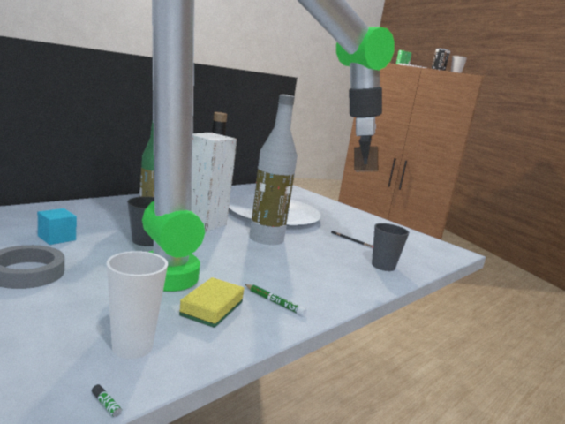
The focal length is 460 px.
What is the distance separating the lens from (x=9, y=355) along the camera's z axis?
52.1cm

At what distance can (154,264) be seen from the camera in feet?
1.855

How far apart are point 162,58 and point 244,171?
2.635ft

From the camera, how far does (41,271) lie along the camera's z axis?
0.668 m

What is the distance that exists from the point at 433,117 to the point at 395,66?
0.335 metres

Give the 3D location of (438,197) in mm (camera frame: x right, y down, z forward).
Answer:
(834, -78, 2485)

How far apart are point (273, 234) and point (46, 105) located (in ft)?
1.778

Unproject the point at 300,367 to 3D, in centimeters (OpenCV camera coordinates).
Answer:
(6.5, 55.5, 166.5)

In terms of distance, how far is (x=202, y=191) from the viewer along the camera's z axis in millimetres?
964

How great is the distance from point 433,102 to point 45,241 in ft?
6.790

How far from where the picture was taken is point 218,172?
3.154 feet

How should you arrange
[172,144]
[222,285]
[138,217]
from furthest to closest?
[138,217], [222,285], [172,144]

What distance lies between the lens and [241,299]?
0.706 m

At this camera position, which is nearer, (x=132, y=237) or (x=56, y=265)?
(x=56, y=265)

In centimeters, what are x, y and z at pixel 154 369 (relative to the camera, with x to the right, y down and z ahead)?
(-14.8, 18.1, 53.4)

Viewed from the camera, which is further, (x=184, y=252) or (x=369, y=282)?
(x=369, y=282)

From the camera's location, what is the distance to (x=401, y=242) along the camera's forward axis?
2.943 feet

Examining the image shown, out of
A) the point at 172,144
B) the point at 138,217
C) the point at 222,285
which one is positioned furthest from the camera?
the point at 138,217

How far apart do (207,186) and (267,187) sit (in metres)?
0.127

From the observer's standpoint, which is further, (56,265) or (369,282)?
(369,282)

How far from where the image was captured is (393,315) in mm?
2140

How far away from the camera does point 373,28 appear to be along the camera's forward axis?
0.810m

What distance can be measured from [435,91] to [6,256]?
216.6 cm
